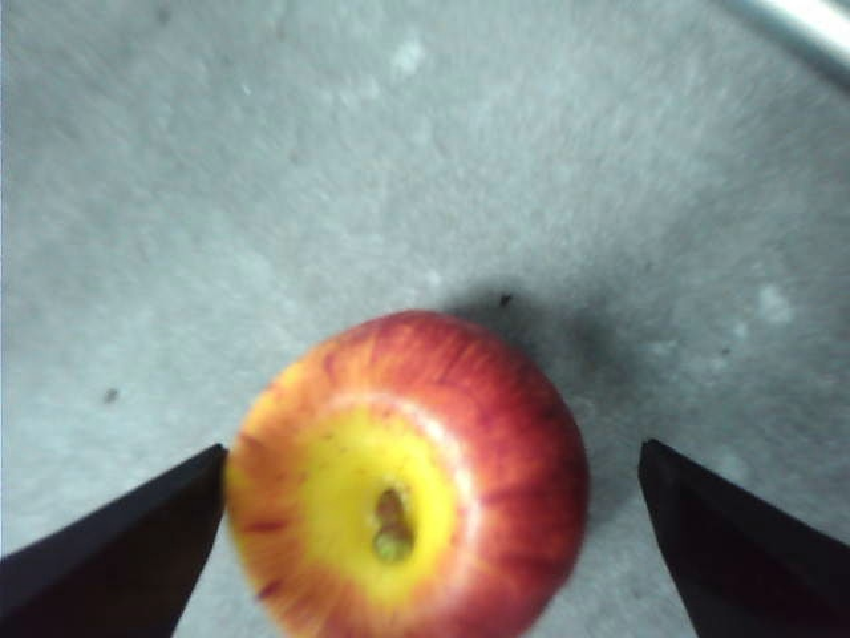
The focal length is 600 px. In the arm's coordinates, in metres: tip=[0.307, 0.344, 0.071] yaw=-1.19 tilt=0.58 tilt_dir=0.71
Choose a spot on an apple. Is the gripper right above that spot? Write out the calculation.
Apple: pixel (409, 495)
Going straight down, the gripper lands at: (440, 461)
Offset right in the image ≈ -0.002 m
Offset up in the image ≈ -0.005 m
Image right, in the arm's axes = (cos(yaw), sin(yaw)) = (cos(-1.19), sin(-1.19)) = (0.372, -0.928)
Image up, in the arm's axes = (-sin(yaw), cos(yaw)) = (0.928, 0.372)
Move = offset right × image right + offset up × image up = -0.002 × (0.372, -0.928) + (-0.005) × (0.928, 0.372) = (-0.005, 0.000) m
Goal = tip + move = (0.307, 0.344) + (-0.005, 0.000) = (0.302, 0.344) m
Length of the move = √((-0.005)² + 0.000²) = 0.005 m
Lined up (within 0.02 m)? 0.005 < 0.02, so yes
